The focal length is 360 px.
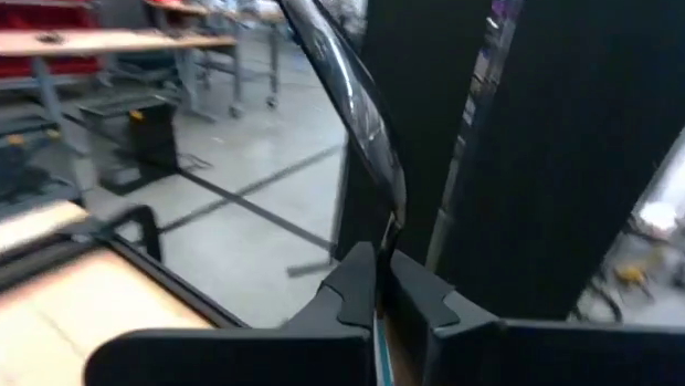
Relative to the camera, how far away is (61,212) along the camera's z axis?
626mm

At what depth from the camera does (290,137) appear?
3.257 metres

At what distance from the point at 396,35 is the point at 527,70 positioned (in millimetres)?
426

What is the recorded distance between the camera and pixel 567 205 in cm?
112.3

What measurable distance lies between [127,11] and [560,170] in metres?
3.674

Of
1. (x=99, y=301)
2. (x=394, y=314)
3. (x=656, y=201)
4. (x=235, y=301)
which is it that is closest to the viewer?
(x=394, y=314)

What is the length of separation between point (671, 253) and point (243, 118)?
3.452 metres

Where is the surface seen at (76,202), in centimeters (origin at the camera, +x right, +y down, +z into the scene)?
(-153.1, 5.7, 204.8)

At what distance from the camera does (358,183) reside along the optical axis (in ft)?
4.923

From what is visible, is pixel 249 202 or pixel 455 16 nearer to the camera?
pixel 455 16

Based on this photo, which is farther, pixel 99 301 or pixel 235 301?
pixel 235 301

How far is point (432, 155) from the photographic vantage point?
122.4 cm

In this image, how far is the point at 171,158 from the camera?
2.439m

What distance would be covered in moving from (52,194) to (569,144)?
243.6 cm

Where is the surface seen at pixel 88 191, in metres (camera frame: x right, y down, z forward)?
(-1.563, -0.007, 2.192)

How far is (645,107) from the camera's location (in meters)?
0.934

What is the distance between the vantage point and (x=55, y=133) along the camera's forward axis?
6.077ft

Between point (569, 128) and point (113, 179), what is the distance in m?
2.380

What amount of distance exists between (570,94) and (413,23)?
50.5 centimetres

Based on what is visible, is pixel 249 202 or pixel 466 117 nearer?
pixel 466 117

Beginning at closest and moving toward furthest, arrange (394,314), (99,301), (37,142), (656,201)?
1. (394,314)
2. (99,301)
3. (37,142)
4. (656,201)

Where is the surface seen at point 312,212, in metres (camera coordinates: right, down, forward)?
(-0.187, 0.123, 2.221)

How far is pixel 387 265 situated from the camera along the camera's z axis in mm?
87
